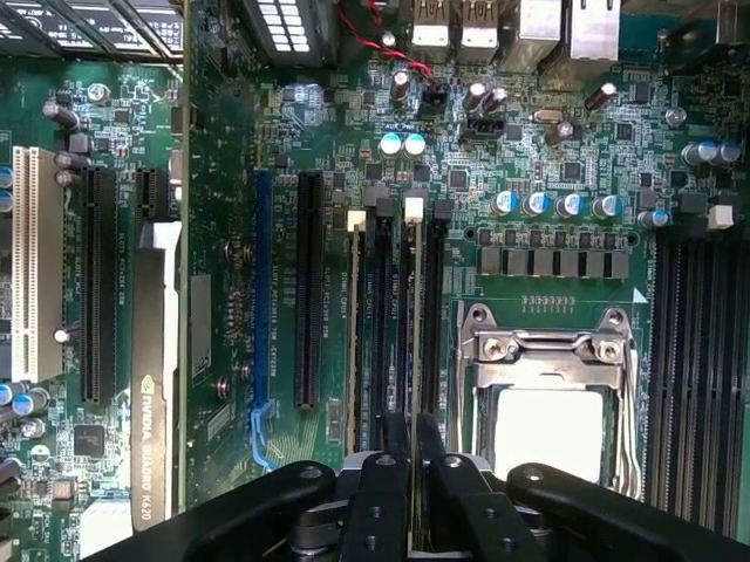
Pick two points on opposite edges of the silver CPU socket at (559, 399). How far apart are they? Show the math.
Real span ≈ 7.2 cm
Endpoints: (457, 397), (635, 402)
Span in the image = √((635 - 457)² + (402 - 397)²) = 178 px
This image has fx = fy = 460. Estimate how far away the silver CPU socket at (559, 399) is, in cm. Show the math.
Distance from the camera = focal length × real span / span in the image = 460 × 7.2 / 178 = 18.6 cm
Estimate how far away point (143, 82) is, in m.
0.179
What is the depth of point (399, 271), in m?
0.180
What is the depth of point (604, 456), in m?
0.184
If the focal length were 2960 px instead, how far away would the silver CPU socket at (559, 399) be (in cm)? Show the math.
Distance from the camera = focal length × real span / span in the image = 2960 × 7.2 / 178 = 119.7 cm
